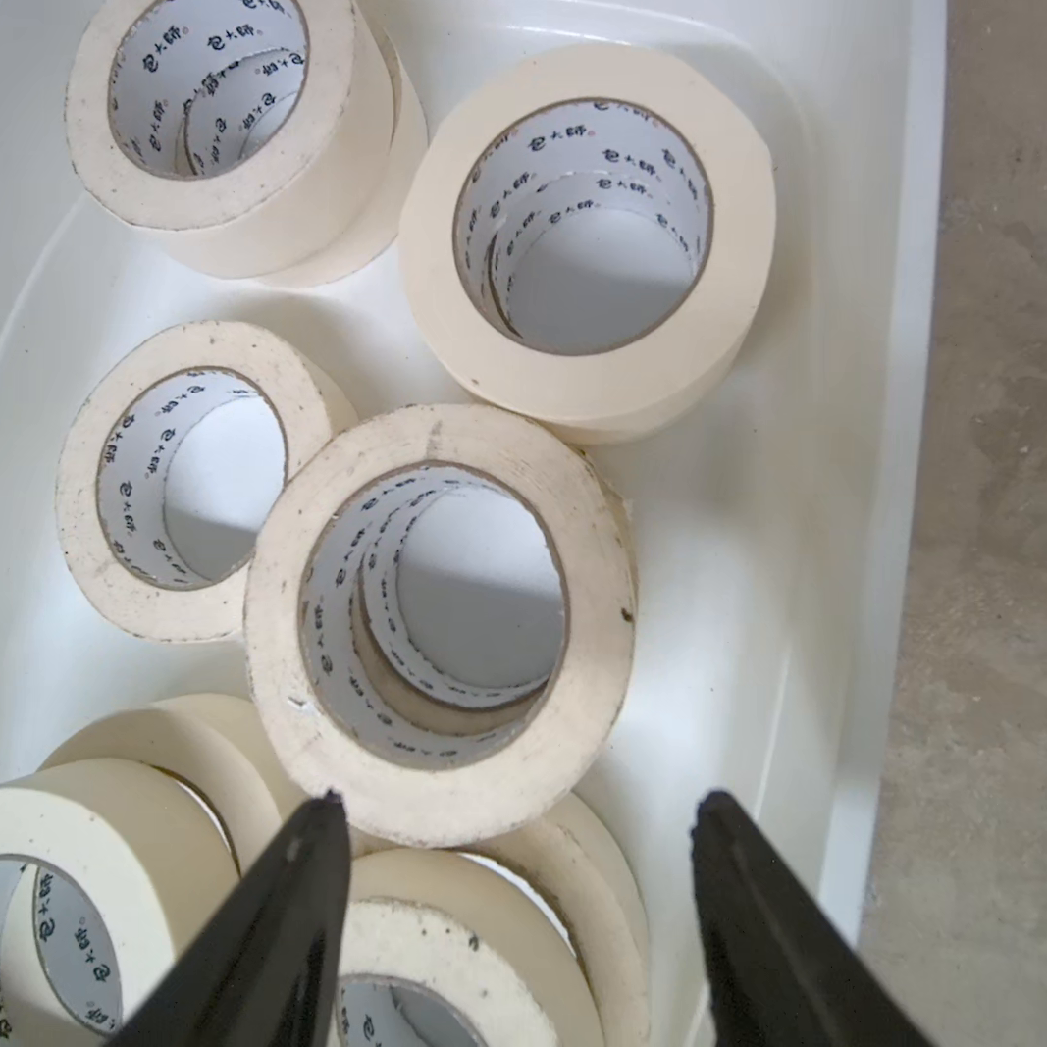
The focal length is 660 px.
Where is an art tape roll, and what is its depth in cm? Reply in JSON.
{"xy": [609, 129], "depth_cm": 22.2}
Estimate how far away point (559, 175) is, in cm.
24.6
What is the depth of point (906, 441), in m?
0.161
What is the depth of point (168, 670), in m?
0.277
